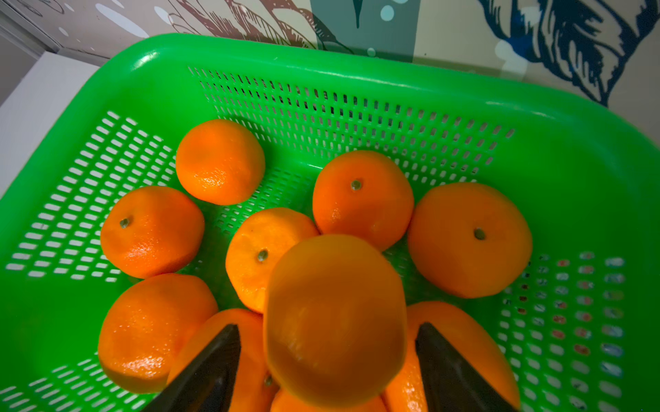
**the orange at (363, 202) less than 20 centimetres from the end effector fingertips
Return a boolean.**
True

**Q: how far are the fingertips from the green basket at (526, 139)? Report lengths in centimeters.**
14.4 centimetres.

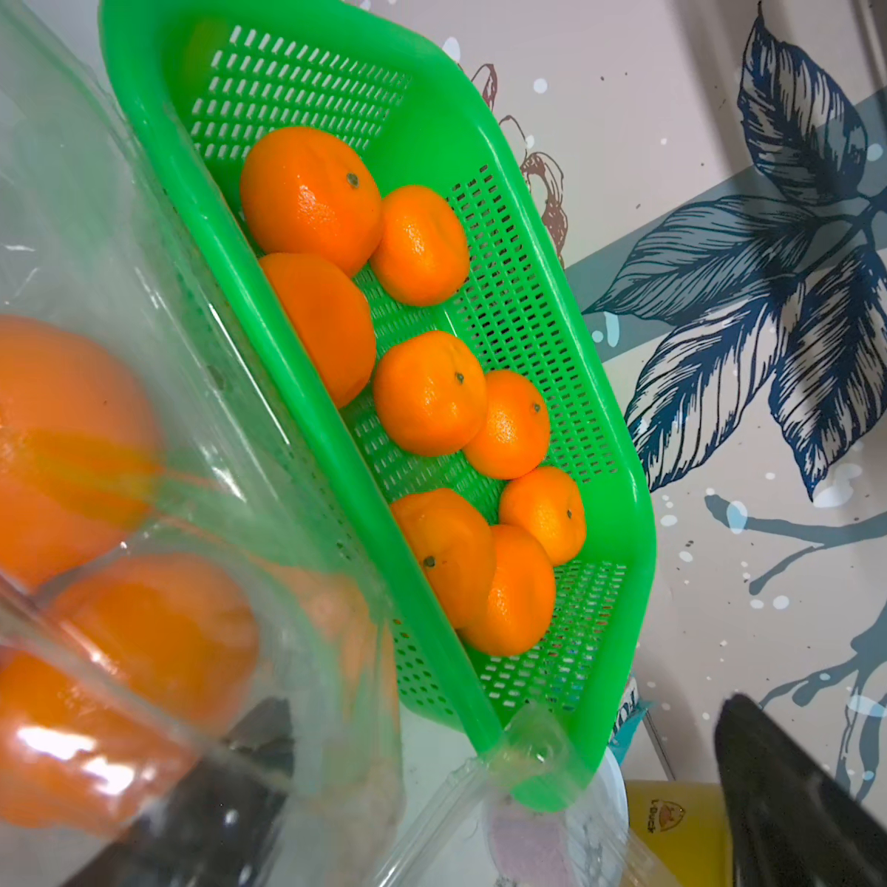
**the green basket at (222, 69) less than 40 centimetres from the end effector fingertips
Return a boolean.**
True

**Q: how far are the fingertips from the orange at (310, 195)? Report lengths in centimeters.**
24.7 centimetres.

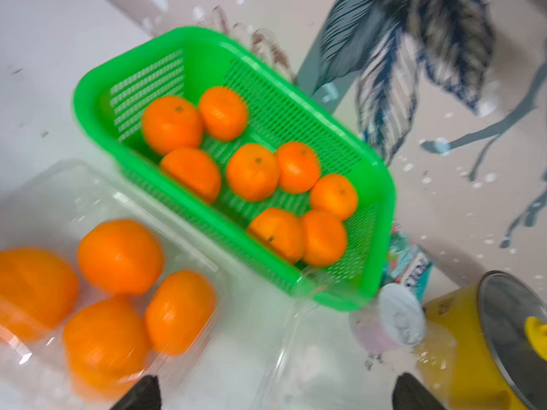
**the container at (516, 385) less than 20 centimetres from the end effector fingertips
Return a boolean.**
False

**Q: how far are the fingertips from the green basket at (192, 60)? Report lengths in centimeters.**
43.2 centimetres.

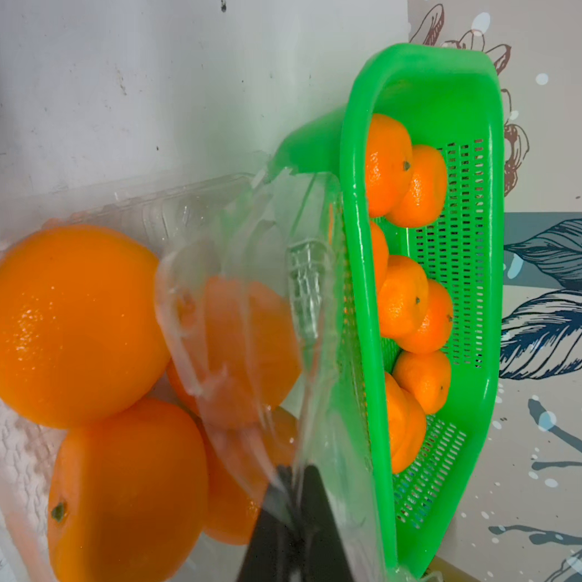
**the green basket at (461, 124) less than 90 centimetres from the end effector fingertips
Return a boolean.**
True

